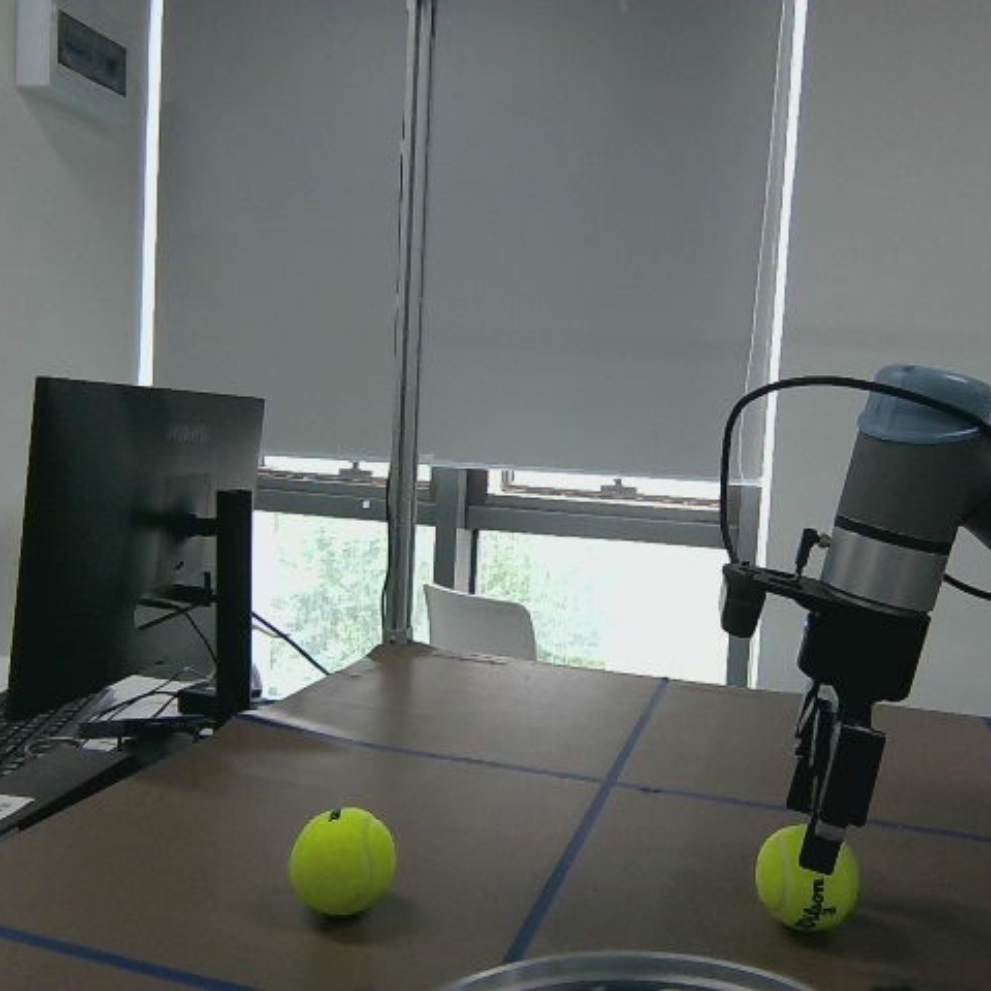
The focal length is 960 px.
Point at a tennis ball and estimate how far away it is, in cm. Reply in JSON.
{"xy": [341, 855], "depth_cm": 61.6}
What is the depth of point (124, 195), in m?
2.536
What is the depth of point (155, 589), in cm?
106.6
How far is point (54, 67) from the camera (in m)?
2.227
